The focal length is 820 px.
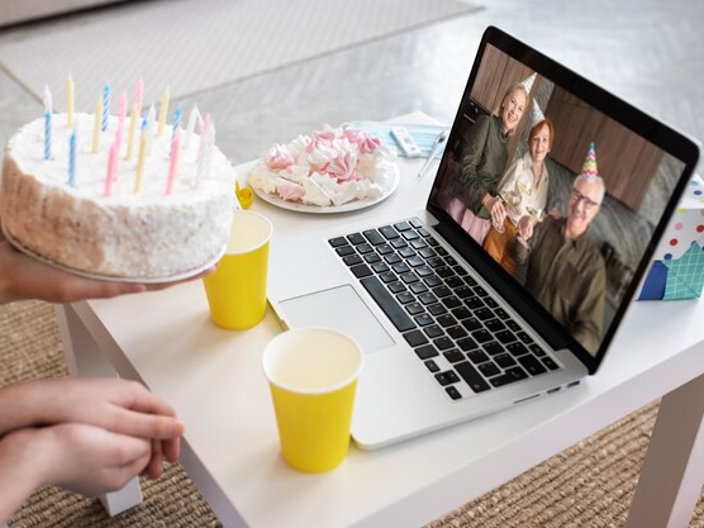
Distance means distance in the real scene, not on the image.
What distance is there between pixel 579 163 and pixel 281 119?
1.68 m

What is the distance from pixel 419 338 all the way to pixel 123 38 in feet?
7.76

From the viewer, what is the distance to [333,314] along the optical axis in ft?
2.86

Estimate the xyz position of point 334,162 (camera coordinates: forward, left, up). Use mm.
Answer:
(1063, 22, 131)

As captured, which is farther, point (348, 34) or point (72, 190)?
point (348, 34)

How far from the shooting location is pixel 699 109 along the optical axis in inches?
98.3

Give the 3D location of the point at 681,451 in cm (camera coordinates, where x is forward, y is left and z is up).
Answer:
(100, -40, -23)

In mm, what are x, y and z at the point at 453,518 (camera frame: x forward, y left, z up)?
(1252, -154, -386)

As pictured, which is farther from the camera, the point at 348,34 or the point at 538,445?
the point at 348,34

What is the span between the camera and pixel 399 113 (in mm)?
2442

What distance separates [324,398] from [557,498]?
2.60ft

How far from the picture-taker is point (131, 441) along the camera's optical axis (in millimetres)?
700

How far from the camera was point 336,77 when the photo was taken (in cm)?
264

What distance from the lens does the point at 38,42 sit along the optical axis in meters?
2.82

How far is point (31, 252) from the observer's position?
721mm

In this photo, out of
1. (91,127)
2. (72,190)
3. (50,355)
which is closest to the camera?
(72,190)

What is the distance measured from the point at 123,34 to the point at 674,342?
2499 millimetres

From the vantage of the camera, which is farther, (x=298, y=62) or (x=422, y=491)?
(x=298, y=62)

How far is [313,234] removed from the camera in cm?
99

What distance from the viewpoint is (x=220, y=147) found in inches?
87.5

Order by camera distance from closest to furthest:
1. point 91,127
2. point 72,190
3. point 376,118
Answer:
point 72,190
point 91,127
point 376,118

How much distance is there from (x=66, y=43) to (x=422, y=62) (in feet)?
4.00

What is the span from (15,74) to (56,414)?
7.21 feet
